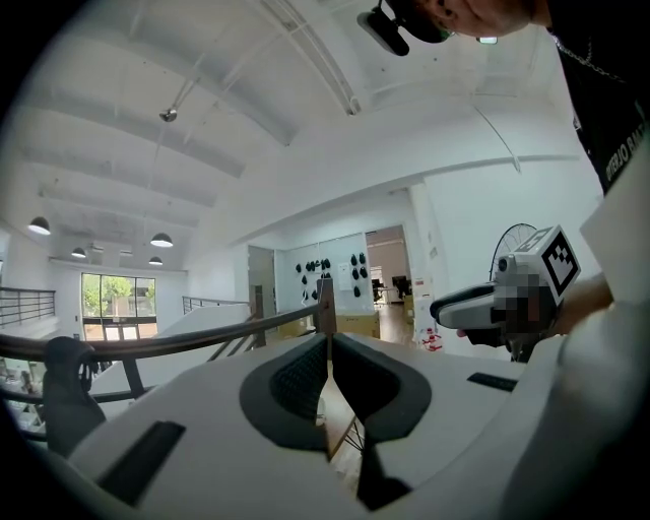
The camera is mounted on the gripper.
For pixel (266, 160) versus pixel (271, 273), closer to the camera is pixel (266, 160).
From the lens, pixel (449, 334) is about 1.12 m away.
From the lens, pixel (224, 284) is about 3.20 m away.
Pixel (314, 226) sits 4.14 m from the camera.
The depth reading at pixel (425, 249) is 2.30 m.
